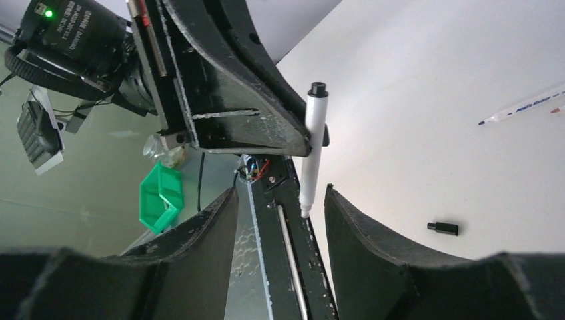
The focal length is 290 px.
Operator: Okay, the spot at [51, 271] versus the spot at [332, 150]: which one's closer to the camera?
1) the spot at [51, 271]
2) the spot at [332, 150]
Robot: 1)
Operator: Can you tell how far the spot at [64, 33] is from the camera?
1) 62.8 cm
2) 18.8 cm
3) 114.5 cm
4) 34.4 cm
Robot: 2)
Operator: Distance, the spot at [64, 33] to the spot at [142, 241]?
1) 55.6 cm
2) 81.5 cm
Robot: 2)
